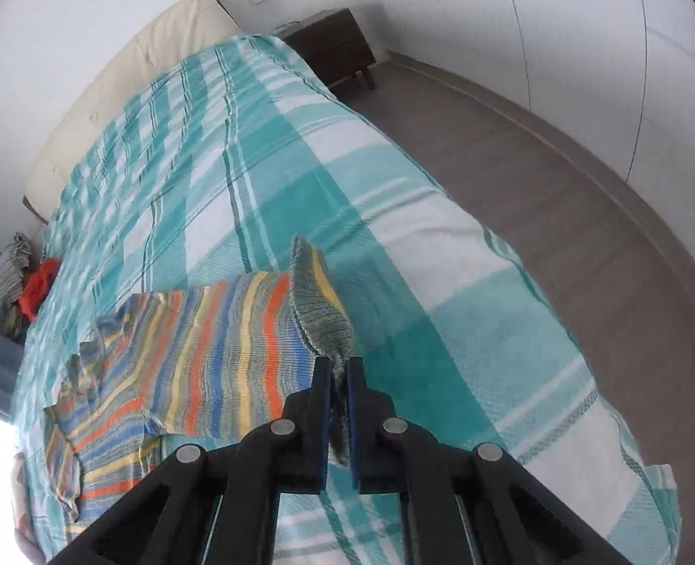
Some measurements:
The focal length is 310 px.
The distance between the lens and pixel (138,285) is 32.9 centimetres.
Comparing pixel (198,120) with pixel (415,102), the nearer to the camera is pixel (198,120).
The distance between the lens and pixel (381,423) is 8.0 centimetres.
